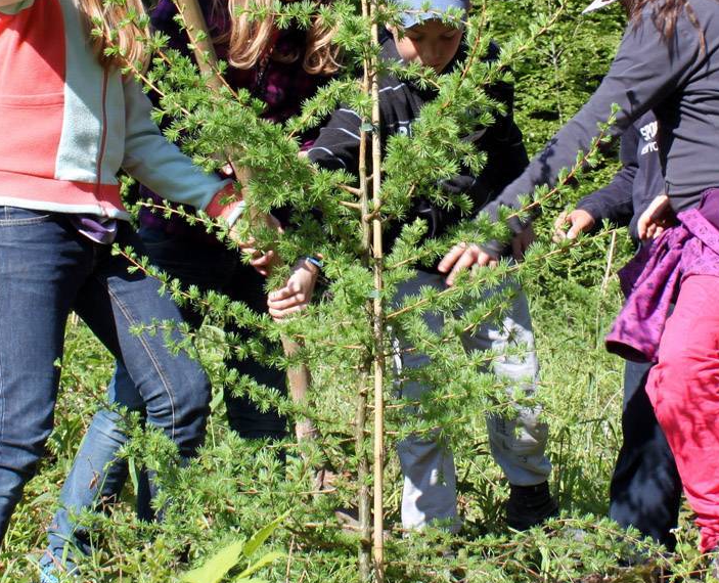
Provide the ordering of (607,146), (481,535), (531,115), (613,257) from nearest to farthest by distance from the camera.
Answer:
(607,146) → (481,535) → (613,257) → (531,115)

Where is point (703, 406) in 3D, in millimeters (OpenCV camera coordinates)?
(777, 260, 2538)

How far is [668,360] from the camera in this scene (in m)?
2.57

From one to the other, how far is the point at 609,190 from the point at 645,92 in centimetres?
62

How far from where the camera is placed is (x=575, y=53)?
1136cm

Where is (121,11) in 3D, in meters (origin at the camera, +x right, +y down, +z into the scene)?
(-0.53, -0.63, 2.52)

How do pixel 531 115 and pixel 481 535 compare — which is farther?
pixel 531 115

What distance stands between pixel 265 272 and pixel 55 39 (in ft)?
2.36

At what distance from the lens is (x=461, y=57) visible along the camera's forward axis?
3355 mm

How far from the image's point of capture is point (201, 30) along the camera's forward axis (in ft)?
7.52

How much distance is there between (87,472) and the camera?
301 centimetres

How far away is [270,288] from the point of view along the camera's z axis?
91.4 inches

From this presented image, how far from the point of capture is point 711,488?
2573 millimetres

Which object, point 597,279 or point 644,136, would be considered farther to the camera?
point 597,279

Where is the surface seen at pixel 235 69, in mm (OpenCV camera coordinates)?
(-334, -601, 3039)

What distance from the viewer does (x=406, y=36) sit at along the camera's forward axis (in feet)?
9.12

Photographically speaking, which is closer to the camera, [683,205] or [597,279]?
[683,205]

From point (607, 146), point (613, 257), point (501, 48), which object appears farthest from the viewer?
point (613, 257)

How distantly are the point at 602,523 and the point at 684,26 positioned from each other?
122 cm

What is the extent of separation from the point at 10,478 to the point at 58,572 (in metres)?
0.34

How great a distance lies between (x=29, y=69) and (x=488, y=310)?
1.18 meters

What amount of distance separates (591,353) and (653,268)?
85.3 inches

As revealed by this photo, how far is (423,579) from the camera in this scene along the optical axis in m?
2.27
